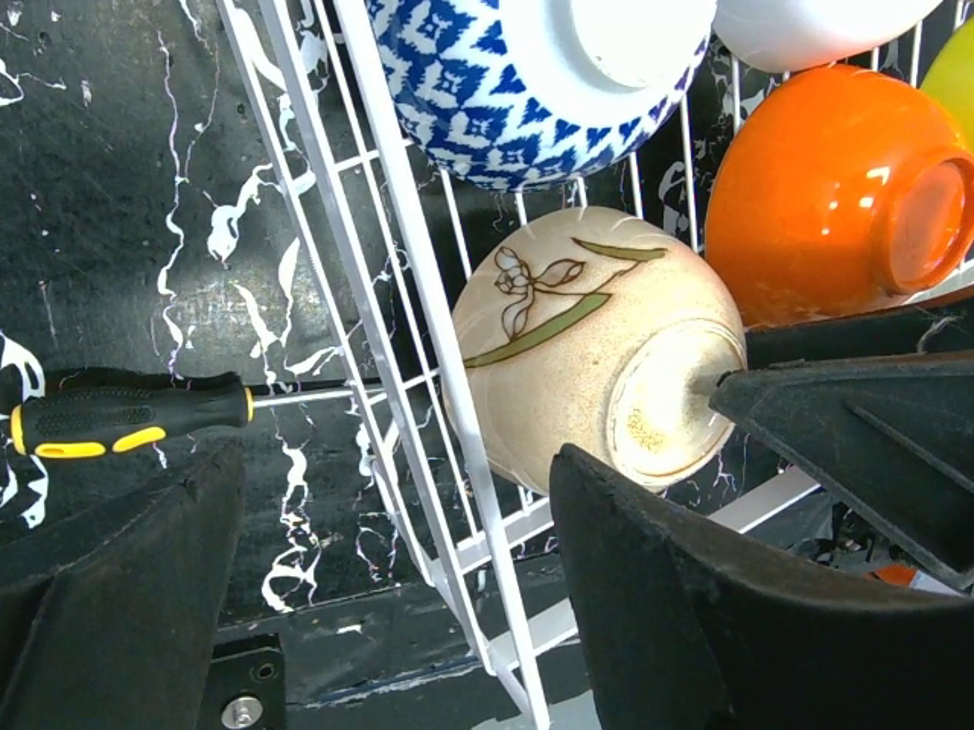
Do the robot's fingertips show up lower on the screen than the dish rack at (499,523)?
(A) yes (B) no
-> B
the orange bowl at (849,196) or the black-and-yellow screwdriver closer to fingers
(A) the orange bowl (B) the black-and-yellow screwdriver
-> B
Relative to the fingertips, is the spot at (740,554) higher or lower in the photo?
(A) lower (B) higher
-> A
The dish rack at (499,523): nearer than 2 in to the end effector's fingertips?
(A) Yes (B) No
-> A
